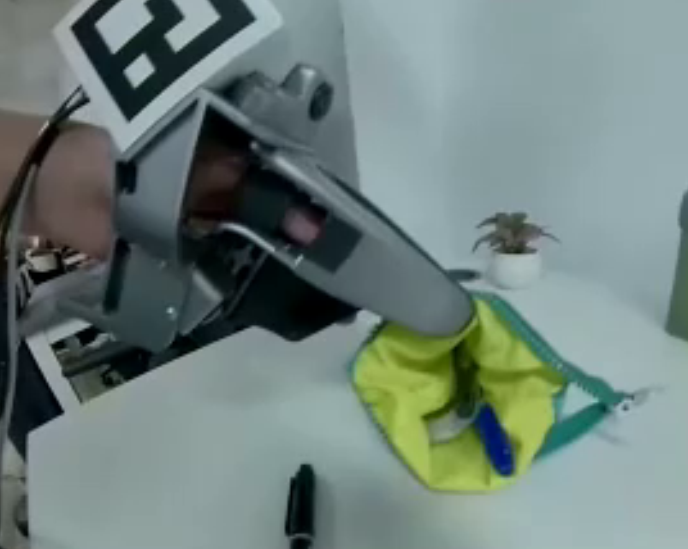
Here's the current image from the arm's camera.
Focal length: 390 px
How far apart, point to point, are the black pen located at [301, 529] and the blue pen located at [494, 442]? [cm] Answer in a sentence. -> The Euclidean distance from the black pen located at [301, 529] to the blue pen located at [494, 442] measures 10 centimetres.
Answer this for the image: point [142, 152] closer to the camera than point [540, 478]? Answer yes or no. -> yes
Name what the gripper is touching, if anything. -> the edge of an open pouch
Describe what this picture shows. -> A hand-held gray gripper reaches to an open yellow-green zippered pouch with a blue object inside, on a white table with a black pen and a small potted plant.
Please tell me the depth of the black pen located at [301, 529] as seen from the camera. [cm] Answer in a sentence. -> From where the picture was taken, the black pen located at [301, 529] is about 15 centimetres away.
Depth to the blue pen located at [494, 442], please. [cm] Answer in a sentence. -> In this image, the depth of the blue pen located at [494, 442] is roughly 16 centimetres.
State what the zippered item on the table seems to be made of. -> fabric
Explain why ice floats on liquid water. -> Ice is less dense than liquid water because water expands as it freezes.
